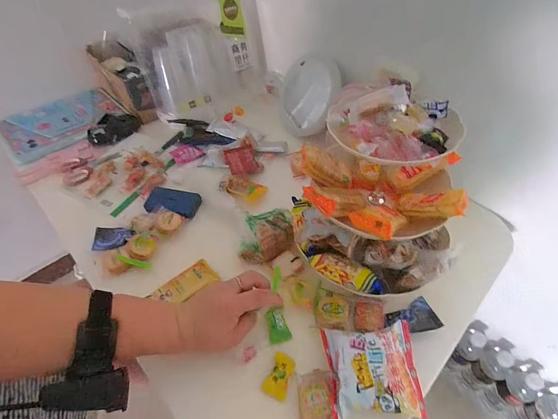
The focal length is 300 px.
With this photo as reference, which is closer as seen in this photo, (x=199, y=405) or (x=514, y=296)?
(x=199, y=405)

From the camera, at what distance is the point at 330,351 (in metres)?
0.383

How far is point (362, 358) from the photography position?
356mm

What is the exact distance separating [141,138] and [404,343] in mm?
653

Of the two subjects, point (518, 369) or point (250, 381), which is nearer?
point (250, 381)

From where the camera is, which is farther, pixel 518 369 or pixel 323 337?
pixel 518 369

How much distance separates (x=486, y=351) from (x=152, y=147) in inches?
36.93

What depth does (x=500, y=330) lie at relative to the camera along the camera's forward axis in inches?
27.89

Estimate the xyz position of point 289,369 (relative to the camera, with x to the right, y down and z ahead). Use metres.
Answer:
(0.013, 0.201, 0.384)

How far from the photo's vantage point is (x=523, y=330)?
686 millimetres

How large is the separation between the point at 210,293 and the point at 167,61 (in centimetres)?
53.7

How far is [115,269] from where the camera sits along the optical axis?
0.483 metres

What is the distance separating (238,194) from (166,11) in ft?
1.431

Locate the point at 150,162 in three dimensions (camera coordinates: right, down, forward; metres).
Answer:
(-0.261, -0.096, 0.637)

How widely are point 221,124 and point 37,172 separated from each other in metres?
0.384

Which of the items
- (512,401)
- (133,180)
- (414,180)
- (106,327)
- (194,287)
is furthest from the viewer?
(512,401)

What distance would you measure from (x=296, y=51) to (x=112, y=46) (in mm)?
459

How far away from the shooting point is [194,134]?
0.702 meters

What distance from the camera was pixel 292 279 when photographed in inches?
17.90

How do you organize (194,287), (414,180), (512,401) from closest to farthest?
(414,180)
(194,287)
(512,401)

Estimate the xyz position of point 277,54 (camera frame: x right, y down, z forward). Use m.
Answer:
(-0.002, -0.378, 0.751)

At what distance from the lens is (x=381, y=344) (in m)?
0.363

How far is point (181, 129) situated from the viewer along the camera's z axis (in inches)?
27.84
